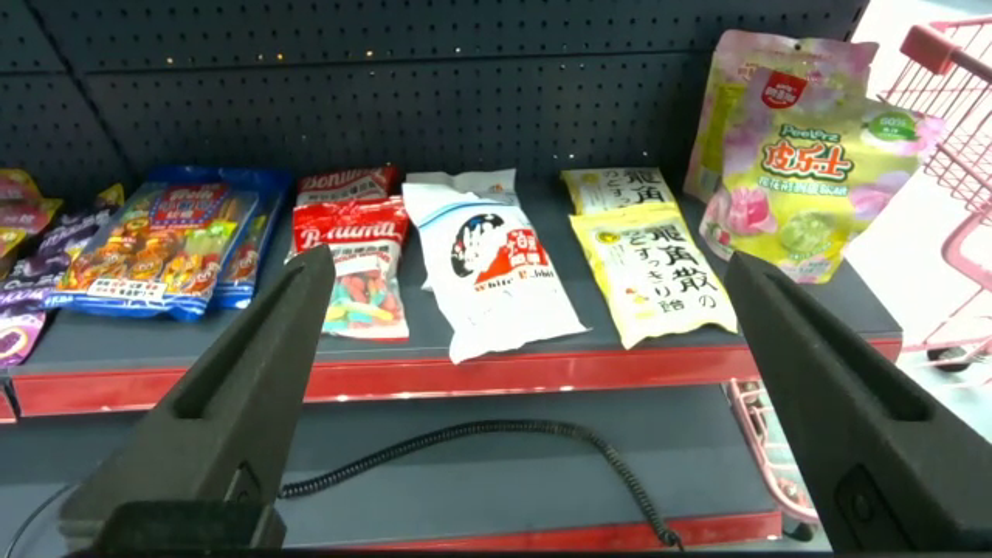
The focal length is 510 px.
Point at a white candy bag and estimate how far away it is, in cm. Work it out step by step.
Location: (504, 304)
Endpoints: (429, 276), (539, 244)
Apparent size = √((539 - 429)² + (276 - 244)²) = 115 px
Actual size ≈ 11.0 cm
Distance from the camera = focal length · actual size / apparent size = 510 · 11.0 / 115 = 48.8 cm
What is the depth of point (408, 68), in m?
0.544
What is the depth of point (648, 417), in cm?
81.5
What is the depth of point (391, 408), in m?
0.832
